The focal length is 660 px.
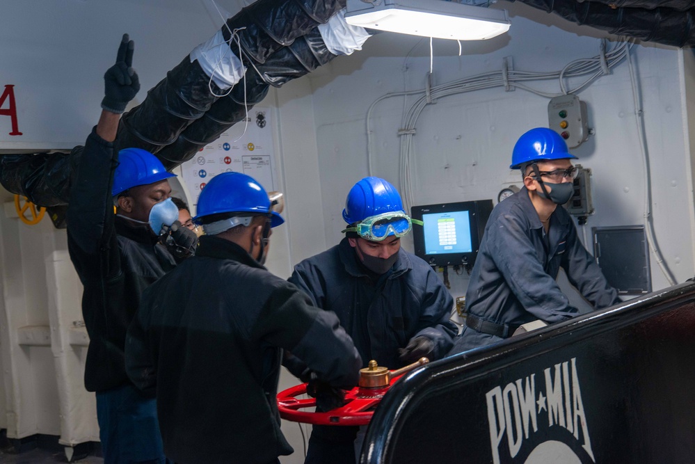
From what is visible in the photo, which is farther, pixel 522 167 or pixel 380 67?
pixel 380 67

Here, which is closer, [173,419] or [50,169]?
[173,419]

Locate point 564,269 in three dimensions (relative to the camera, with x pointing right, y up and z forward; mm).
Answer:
(1158, -200, 3539)

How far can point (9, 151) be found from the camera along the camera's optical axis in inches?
135

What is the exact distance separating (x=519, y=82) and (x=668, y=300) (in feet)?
9.79

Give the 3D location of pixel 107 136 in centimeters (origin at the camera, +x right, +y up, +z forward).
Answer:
(-83, 33, 230)

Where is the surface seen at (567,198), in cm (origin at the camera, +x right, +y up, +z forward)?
(110, 17, 333)

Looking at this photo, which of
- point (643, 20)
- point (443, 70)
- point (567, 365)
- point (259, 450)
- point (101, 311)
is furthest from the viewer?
point (443, 70)

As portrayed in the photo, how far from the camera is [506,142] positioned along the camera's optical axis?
4391 mm

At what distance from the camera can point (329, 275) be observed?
2555 mm

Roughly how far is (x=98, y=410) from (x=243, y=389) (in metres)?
0.95

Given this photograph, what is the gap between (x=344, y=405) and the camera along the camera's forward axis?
1931 millimetres

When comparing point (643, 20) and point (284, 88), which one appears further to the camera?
point (284, 88)

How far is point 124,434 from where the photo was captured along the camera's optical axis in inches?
91.8

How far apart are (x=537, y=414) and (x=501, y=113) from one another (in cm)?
345

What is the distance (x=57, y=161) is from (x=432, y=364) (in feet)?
9.71

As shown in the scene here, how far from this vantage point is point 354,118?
5.01 meters

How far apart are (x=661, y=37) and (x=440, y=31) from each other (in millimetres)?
1186

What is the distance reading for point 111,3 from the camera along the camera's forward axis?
3791 mm

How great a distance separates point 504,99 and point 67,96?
2.67 meters

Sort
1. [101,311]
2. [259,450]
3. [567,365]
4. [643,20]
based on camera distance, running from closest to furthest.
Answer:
[567,365], [259,450], [101,311], [643,20]

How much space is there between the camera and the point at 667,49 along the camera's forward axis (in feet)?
12.3

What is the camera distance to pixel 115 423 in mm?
2340
